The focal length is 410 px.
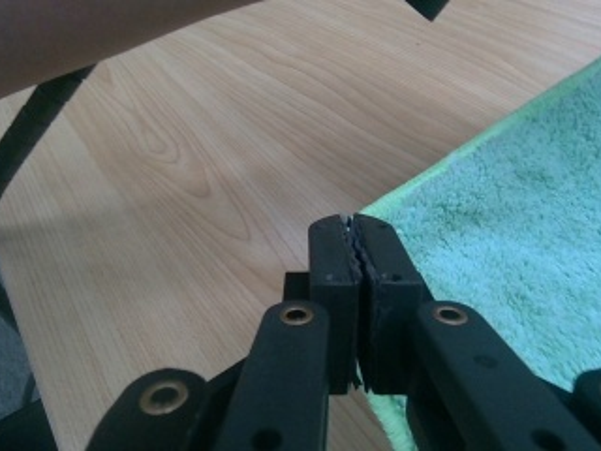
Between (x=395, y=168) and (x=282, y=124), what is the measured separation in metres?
0.08

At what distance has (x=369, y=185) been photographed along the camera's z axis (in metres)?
0.21

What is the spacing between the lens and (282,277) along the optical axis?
0.590ft

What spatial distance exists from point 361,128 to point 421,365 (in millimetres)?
196

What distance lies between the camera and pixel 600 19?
12.77 inches

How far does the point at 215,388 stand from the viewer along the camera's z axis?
0.06m

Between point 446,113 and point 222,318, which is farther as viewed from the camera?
point 446,113

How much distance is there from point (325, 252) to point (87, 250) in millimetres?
153

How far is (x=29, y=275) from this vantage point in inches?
7.50

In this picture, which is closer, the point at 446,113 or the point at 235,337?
the point at 235,337

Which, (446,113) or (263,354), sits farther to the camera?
(446,113)

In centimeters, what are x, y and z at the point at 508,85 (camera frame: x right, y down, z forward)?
(14.0, -9.4, 26.9)

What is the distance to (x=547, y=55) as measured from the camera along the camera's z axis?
29.2cm

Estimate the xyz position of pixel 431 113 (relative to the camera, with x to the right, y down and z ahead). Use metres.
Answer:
(0.082, -0.070, 0.253)

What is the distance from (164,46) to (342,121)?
0.18 m

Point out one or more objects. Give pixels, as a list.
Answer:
- towel [573,233]

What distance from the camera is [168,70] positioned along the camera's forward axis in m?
0.31

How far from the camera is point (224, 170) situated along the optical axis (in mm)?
230
